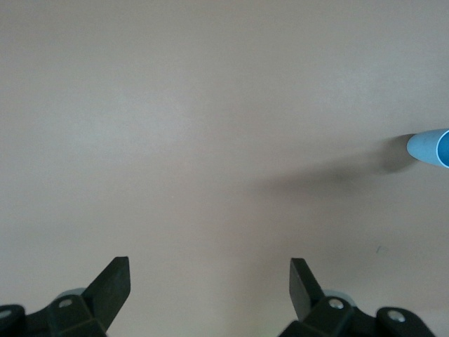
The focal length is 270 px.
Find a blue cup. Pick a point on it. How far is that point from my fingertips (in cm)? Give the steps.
Where the fingertips would meet: pixel (209, 274), depth: about 16.4 cm
Blue cup: pixel (429, 145), depth: about 52.9 cm
Ahead = object depth - fingertip depth = 52.9 - 16.4 = 36.5 cm
Right of the fingertips: about 40.9 cm
Down from the fingertips: about -11.3 cm
Distance = sqrt(ahead^2 + right^2 + down^2) = sqrt(36.5^2 + 40.9^2 + (-11.3)^2) = 56.0 cm
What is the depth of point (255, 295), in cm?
65.7
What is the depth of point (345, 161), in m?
0.61
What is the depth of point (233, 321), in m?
0.67
